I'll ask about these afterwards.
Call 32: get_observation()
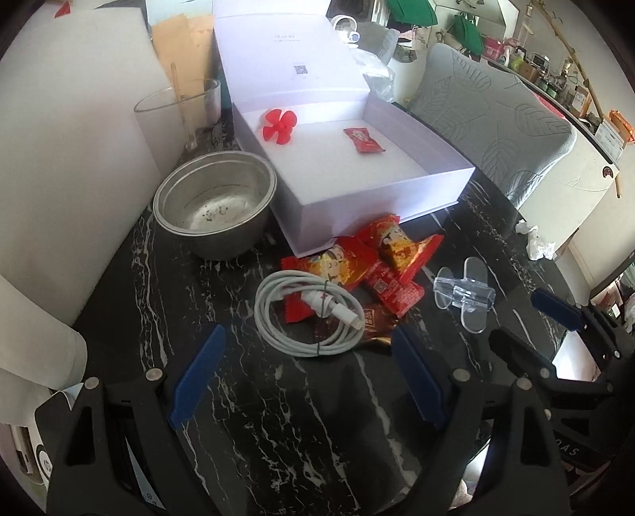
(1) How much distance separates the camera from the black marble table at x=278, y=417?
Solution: 5.2 inches
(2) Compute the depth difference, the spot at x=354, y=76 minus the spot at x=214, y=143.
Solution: 4.4 inches
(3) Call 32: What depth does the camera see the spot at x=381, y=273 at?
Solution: 7.3 inches
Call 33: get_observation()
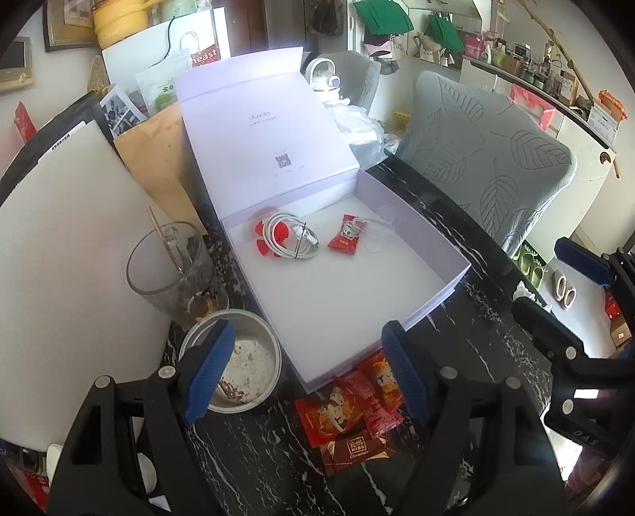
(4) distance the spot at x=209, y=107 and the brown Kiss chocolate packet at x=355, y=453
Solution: 18.7 inches
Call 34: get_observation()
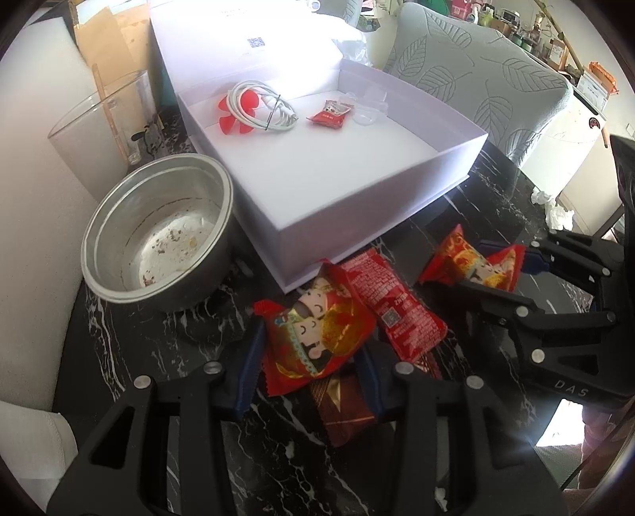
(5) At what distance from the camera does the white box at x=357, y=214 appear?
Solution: 4.9 inches
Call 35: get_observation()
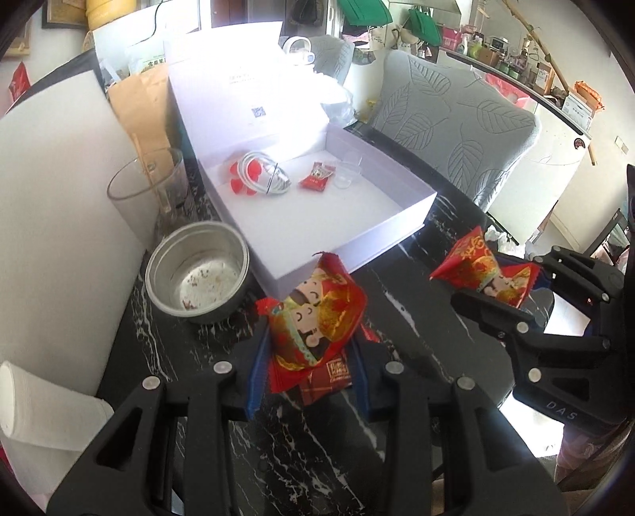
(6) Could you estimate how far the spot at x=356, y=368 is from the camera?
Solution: 3.3 inches
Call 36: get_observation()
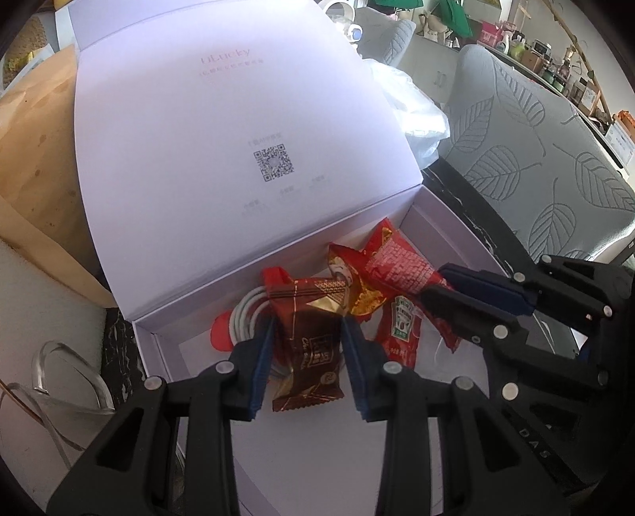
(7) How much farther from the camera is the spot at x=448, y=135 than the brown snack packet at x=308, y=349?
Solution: 3.3 inches
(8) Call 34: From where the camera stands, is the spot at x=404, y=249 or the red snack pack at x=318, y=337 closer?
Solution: The red snack pack at x=318, y=337
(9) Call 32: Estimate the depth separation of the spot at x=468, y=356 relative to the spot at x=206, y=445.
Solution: 1.8 inches
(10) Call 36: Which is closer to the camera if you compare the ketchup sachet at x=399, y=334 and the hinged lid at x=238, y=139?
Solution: The hinged lid
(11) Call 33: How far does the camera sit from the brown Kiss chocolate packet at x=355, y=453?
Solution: 6.5 inches
